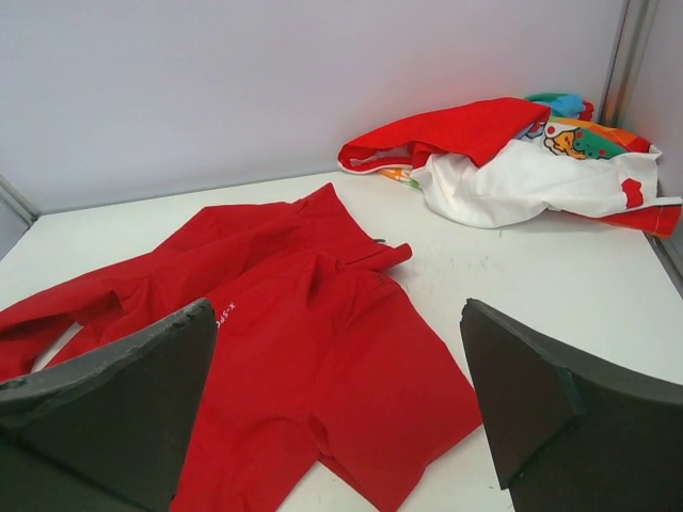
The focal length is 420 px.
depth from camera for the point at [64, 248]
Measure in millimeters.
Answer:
roughly 798 millimeters
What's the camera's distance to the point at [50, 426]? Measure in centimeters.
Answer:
roughly 6.5 centimeters
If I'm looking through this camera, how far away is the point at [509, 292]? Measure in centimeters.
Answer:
roughly 49.0 centimeters
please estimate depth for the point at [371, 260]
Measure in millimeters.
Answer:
roughly 497 millimeters
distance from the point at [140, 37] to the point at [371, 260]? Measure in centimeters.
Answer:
roughly 51.5 centimeters
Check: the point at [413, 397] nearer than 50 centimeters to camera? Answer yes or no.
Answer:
yes
